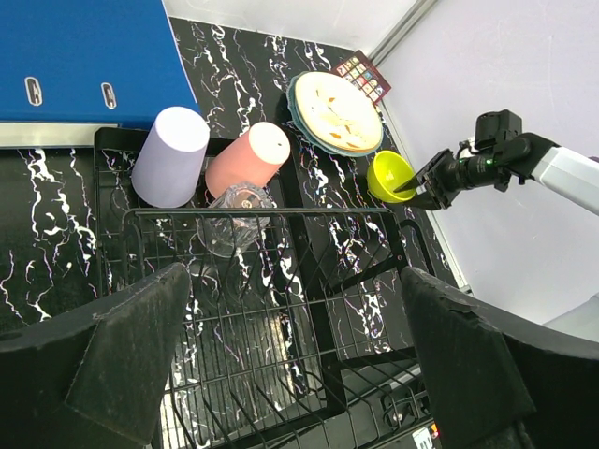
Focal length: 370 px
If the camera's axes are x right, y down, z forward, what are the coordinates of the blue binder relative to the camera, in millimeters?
(-280, -220, 475)
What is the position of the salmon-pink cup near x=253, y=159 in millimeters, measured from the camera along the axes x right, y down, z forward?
(-60, -86, 461)
